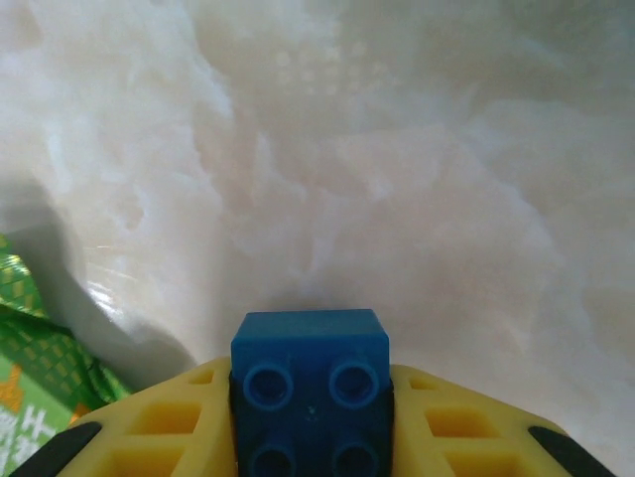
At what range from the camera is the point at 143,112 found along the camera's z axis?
10.3cm

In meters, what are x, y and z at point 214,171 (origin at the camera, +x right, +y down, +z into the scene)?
(-0.026, -0.019, 0.104)

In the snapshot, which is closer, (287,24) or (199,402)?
(199,402)

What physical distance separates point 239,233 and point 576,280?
92 mm

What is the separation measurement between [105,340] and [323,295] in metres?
0.061

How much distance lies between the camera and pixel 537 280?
4.14 inches

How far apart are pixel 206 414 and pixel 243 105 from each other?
0.075m

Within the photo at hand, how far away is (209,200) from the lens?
10.4 centimetres

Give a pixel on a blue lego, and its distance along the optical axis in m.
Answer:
(310, 382), 0.079 m

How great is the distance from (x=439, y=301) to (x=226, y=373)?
5.9 centimetres

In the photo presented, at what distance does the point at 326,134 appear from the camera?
103mm

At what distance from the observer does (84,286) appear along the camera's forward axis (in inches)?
4.16

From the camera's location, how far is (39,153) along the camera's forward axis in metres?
0.104

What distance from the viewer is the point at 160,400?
0.233ft

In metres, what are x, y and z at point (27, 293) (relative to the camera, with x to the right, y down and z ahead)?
(-0.069, 0.013, 0.094)

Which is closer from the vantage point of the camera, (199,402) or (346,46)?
(199,402)

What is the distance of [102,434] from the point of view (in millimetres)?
60
